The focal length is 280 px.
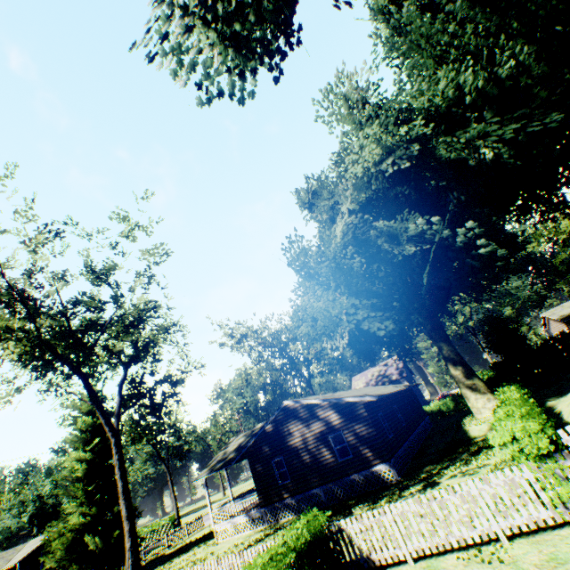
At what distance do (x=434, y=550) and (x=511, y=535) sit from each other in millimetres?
1969

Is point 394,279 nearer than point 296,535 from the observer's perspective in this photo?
No

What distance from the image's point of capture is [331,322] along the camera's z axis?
2406 centimetres

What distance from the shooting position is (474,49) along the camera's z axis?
13.5m

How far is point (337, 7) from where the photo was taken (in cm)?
790

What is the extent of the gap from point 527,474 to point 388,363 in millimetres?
54494

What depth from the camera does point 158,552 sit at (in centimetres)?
2780

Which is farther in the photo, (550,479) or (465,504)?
(465,504)

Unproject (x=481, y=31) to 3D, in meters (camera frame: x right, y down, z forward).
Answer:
(10.30, -13.29, 14.95)

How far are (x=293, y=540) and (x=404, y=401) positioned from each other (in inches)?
950

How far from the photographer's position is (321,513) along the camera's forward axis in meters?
9.61

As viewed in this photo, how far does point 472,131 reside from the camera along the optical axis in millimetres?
18219

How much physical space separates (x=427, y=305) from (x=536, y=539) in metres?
15.1

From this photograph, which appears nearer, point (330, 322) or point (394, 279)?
point (394, 279)

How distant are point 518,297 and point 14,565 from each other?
113354 millimetres

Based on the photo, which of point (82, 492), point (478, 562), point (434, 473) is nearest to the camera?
point (478, 562)

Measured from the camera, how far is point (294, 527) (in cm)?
898

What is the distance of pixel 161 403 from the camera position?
67.4 ft

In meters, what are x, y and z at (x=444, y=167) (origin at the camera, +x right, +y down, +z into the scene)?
(10.81, -7.92, 19.27)

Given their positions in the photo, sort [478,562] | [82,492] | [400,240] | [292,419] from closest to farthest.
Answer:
1. [478,562]
2. [400,240]
3. [292,419]
4. [82,492]

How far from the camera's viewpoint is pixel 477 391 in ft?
73.2

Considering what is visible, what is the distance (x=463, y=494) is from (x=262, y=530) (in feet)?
56.1

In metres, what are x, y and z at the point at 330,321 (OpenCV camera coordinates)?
(3.88, 3.12, 24.08)
